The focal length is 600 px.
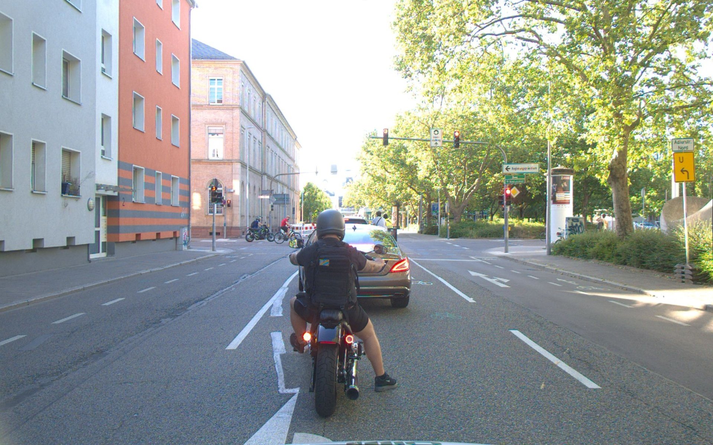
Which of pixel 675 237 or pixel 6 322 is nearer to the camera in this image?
pixel 6 322

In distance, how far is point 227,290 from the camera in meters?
13.5

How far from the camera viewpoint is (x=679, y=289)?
534 inches

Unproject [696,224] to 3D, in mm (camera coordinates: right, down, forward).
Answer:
(9774, 148, 17530)

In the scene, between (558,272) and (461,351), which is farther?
(558,272)

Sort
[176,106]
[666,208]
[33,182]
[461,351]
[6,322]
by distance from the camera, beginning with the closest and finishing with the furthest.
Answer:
[461,351], [6,322], [33,182], [666,208], [176,106]

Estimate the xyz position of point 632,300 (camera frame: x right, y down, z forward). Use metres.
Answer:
(5.60, 1.61, 12.44)

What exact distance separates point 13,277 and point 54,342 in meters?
8.38

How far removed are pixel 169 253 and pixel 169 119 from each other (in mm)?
6230

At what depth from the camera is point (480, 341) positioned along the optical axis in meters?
7.78

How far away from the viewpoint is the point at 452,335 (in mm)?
8041

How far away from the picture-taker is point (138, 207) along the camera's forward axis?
936 inches

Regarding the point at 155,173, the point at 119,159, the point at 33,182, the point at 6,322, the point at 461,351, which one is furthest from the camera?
the point at 155,173

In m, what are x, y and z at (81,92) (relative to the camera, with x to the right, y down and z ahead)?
(-8.77, -3.75, 18.69)

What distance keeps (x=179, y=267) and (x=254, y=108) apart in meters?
38.0

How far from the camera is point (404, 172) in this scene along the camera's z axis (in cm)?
6971

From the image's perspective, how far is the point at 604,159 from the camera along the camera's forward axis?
24113mm

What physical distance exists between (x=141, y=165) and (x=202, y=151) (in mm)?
24470

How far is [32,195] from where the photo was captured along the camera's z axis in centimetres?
1578

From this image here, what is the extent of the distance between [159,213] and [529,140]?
111ft

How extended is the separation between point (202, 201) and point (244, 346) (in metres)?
42.3

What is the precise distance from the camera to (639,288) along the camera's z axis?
14.4 meters

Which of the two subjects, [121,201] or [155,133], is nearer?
[121,201]
